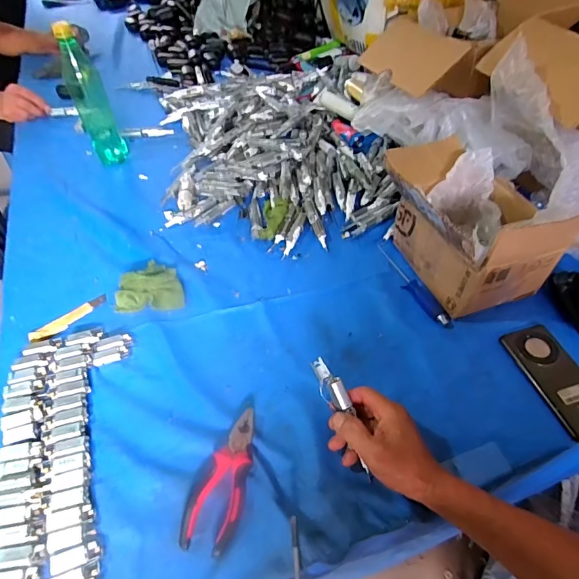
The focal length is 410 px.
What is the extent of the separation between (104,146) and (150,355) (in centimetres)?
50.7

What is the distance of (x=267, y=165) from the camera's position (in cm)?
83.2

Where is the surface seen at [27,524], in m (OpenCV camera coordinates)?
(-0.269, 0.244, 0.421)

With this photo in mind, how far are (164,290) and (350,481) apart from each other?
382mm

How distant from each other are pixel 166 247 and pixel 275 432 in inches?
15.44

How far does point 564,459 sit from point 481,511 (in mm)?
182

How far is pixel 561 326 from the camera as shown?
0.564 metres

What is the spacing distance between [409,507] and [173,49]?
4.412 feet

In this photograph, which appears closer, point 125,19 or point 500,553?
point 500,553

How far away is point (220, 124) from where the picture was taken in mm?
925

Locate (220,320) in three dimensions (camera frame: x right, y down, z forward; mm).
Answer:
(-99, 48, 607)

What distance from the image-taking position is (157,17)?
1436 millimetres

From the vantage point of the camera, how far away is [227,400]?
1.707ft

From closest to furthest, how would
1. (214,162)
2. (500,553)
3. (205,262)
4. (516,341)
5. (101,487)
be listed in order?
(500,553)
(101,487)
(516,341)
(205,262)
(214,162)

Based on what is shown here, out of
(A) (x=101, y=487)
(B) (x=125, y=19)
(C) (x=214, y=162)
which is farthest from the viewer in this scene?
(B) (x=125, y=19)

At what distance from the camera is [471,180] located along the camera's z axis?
0.667 meters

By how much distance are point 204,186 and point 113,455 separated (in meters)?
0.507

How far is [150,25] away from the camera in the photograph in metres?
1.407

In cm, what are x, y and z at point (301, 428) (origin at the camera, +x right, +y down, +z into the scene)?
(1.5, 16.9, 48.4)

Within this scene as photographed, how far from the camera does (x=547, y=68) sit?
59.6cm

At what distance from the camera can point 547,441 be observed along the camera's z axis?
465 millimetres

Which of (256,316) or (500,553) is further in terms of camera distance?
(256,316)

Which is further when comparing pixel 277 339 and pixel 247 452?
pixel 277 339
